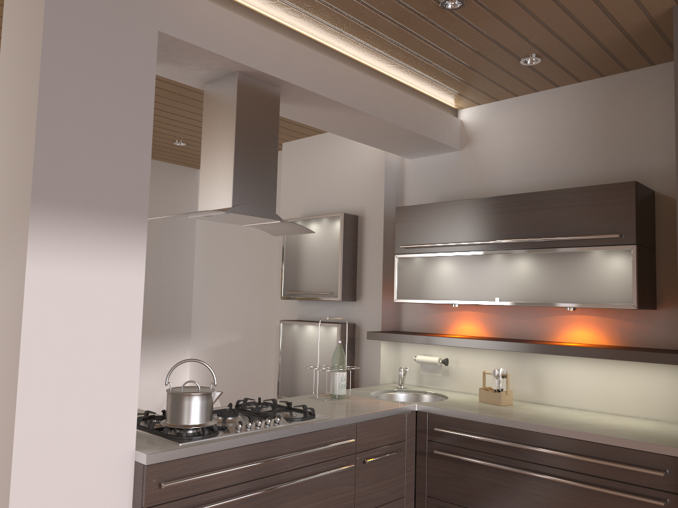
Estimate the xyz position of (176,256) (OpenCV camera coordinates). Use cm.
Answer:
(-154, 2, 555)

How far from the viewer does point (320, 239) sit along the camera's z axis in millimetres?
4110

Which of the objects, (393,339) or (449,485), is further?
(393,339)

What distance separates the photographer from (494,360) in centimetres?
348

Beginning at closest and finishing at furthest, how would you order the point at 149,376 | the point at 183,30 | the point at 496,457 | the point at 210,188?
1. the point at 183,30
2. the point at 210,188
3. the point at 496,457
4. the point at 149,376

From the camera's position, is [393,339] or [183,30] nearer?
[183,30]

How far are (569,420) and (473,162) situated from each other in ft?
5.39

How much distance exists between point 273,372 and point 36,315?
3.09 m

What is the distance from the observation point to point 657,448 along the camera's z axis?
237 centimetres

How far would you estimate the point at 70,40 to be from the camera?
194cm

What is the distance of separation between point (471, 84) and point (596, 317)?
57.3 inches

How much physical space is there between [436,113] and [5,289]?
2.54 meters

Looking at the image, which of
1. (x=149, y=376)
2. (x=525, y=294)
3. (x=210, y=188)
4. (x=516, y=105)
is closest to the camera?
(x=210, y=188)

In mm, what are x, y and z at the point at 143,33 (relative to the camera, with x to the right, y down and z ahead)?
(-711, -802, 2133)

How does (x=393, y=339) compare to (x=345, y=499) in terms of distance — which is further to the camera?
(x=393, y=339)

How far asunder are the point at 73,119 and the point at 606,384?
276 cm

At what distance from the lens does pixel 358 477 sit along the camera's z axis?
9.19 feet

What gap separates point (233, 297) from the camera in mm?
5230

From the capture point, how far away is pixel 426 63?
10.1 feet

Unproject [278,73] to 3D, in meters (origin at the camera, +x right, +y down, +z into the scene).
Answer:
(-0.27, -0.80, 2.61)

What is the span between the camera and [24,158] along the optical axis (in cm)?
189

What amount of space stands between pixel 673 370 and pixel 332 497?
68.9 inches

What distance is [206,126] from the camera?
2671 millimetres
